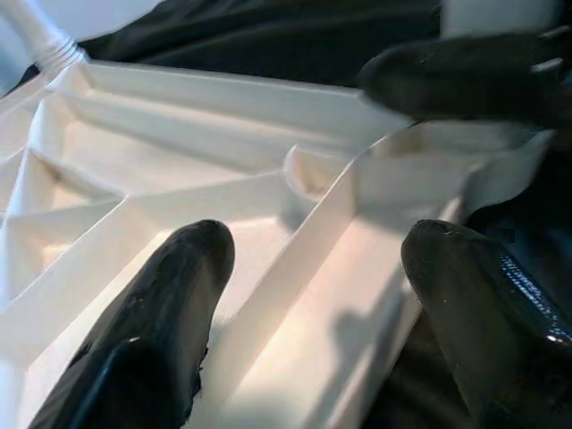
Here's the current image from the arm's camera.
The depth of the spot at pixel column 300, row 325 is 13.8 cm.
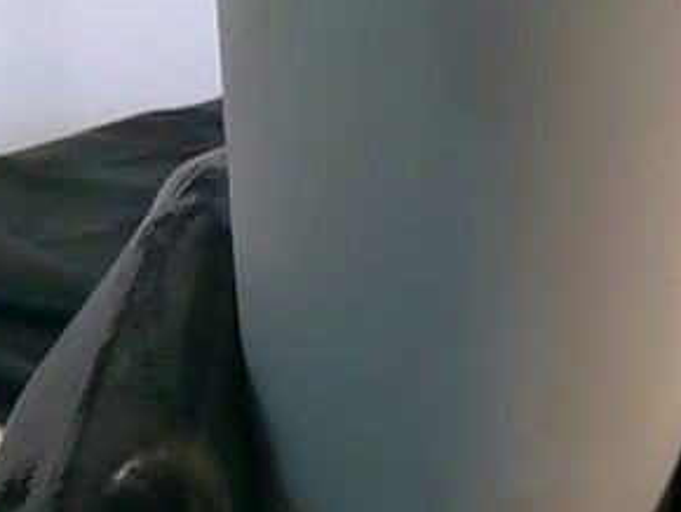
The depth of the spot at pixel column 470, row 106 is 5.2 cm.
